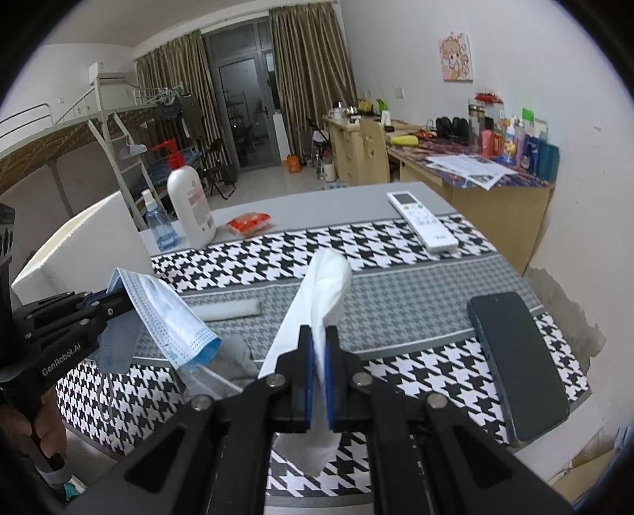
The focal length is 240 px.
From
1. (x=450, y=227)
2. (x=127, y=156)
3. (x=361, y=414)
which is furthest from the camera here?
(x=127, y=156)

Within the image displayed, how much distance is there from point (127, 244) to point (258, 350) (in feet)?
0.799

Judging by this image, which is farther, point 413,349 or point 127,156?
point 127,156

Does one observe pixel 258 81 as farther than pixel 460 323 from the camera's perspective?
Yes

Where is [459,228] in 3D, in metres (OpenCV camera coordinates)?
(0.234, -0.068, 0.347)

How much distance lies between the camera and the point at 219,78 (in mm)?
2669

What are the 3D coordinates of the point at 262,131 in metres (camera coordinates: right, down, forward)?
(-0.880, -2.208, 3.355)

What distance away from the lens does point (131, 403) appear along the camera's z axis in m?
0.175

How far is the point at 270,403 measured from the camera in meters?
0.065

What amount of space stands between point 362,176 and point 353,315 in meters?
1.651

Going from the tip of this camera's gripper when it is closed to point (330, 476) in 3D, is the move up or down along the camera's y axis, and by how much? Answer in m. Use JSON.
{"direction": "down", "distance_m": 0.111}

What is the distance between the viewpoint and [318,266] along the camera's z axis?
0.454ft

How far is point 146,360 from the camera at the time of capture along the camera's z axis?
0.221 meters

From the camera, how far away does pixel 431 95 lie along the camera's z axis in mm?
1195

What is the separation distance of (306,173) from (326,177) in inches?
21.00

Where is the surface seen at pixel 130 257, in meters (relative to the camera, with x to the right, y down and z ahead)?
(-0.267, -0.018, 0.272)

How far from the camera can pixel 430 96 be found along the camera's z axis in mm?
1211

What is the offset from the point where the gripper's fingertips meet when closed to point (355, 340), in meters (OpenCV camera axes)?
(0.035, 0.030, 0.093)

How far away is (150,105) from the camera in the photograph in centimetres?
177.1

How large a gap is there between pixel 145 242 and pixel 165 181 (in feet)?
8.950

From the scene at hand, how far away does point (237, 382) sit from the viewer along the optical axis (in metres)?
0.187

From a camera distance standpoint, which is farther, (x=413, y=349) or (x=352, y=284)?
(x=352, y=284)

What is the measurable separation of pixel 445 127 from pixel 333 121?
5.317ft

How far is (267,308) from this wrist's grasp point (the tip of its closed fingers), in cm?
15.0

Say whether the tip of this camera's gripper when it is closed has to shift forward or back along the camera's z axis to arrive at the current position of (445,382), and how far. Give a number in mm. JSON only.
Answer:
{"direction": "forward", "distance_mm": 41}

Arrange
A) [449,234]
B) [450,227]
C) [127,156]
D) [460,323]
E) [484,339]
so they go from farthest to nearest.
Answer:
[127,156]
[450,227]
[449,234]
[460,323]
[484,339]

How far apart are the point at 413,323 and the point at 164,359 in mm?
273
